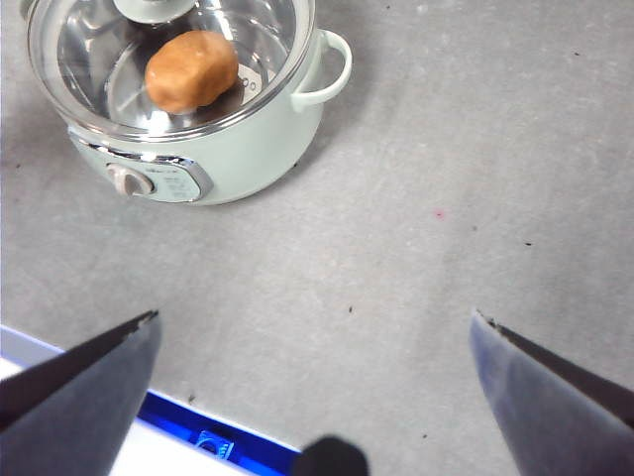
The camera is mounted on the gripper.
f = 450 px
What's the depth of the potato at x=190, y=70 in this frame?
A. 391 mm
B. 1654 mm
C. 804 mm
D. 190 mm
A
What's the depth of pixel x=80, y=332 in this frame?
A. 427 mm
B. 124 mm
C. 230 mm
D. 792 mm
A
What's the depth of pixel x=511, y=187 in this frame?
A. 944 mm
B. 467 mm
B
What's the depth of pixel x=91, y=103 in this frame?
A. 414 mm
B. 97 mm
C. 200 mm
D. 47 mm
A
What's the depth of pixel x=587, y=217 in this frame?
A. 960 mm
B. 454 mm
B
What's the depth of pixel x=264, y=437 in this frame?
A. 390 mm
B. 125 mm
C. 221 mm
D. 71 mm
A
